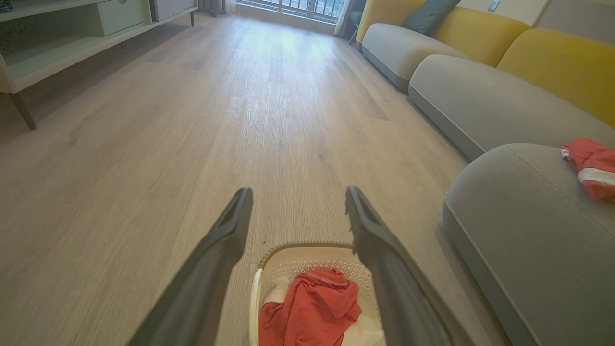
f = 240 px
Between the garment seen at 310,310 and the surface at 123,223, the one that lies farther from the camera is the surface at 123,223.
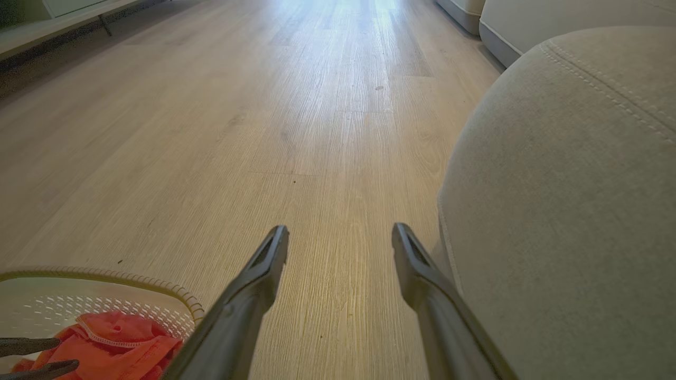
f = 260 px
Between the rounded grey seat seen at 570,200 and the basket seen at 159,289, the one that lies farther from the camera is the basket.
